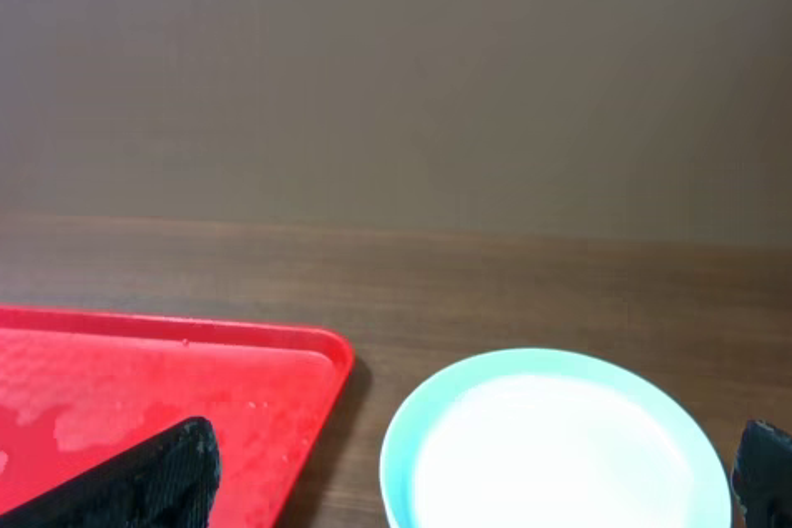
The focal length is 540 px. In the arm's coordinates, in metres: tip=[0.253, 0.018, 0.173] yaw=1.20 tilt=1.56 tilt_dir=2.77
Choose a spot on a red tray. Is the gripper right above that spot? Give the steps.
Red tray: at (73, 381)
Spot straight below the gripper: below the image
Offset right in the image ≈ -0.289 m
Offset up in the image ≈ 0.234 m
Image right, in the arm's axes = (cos(yaw), sin(yaw)) = (cos(1.20), sin(1.20)) = (0.362, 0.932)
Image up, in the arm's axes = (-sin(yaw), cos(yaw)) = (-0.932, 0.362)
Move = offset right × image right + offset up × image up = -0.289 × (0.362, 0.932) + 0.234 × (-0.932, 0.362) = (-0.323, -0.185) m
Goal = tip + move = (0.253, 0.018) + (-0.323, -0.185) = (-0.070, -0.167) m
Distance to move = √((-0.323)² + (-0.185)²) = 0.372 m
Lined up (within 0.02 m)? 0.372 ≥ 0.02, so no
